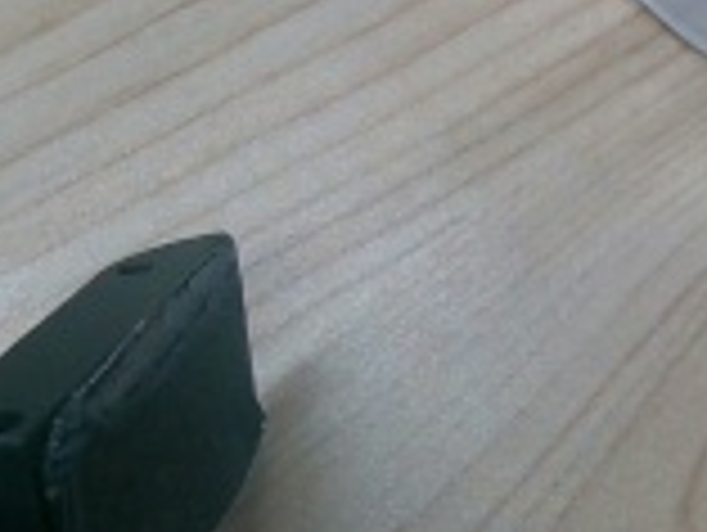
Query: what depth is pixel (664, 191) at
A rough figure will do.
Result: Approximately 114 millimeters.
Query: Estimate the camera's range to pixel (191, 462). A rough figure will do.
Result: Approximately 85 millimeters.
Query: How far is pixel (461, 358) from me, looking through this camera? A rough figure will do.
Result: Approximately 110 millimeters.
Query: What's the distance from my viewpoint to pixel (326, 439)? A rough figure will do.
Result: Approximately 108 millimeters.
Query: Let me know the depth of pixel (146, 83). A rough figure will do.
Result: Approximately 134 millimeters.
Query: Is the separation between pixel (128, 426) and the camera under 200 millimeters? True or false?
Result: True.
